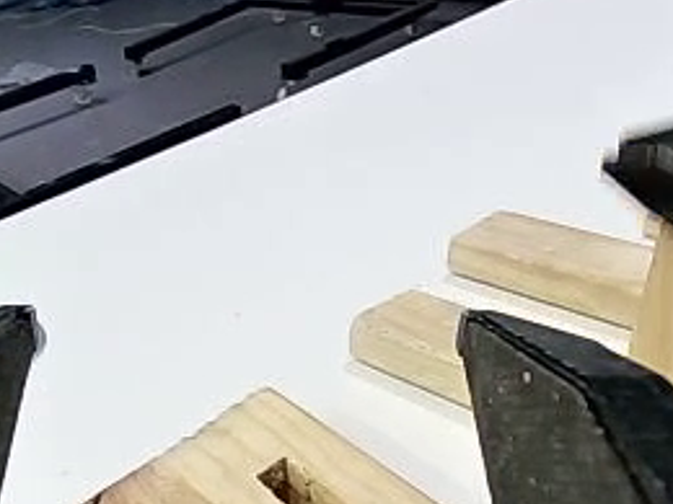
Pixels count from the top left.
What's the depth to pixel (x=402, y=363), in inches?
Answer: 12.4 inches
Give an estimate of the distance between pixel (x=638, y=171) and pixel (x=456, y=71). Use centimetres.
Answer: 39.2 centimetres
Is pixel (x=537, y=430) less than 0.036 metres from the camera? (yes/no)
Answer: no
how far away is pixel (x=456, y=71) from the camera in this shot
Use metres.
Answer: 0.599 metres
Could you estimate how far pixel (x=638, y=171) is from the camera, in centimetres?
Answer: 22.4 centimetres
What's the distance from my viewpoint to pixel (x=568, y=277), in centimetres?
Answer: 33.8 centimetres
